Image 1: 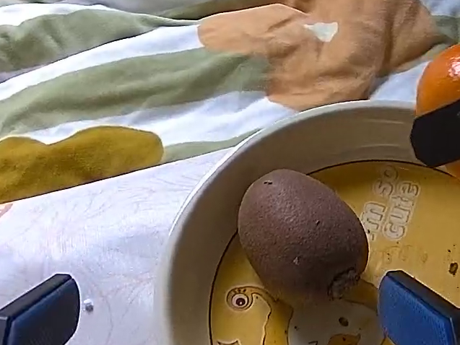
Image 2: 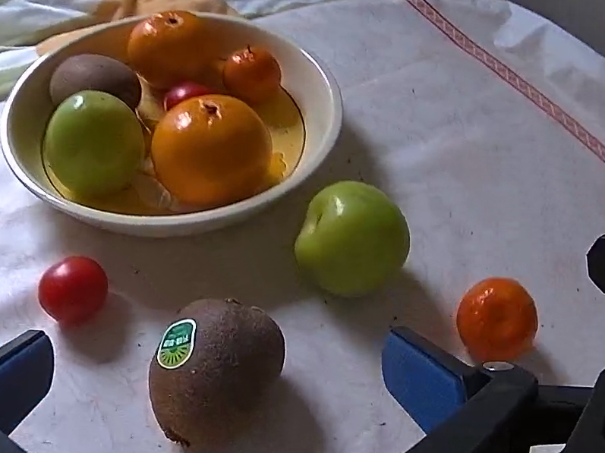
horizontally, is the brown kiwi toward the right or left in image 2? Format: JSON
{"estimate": "left"}
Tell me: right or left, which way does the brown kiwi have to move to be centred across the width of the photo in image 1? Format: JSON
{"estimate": "left"}
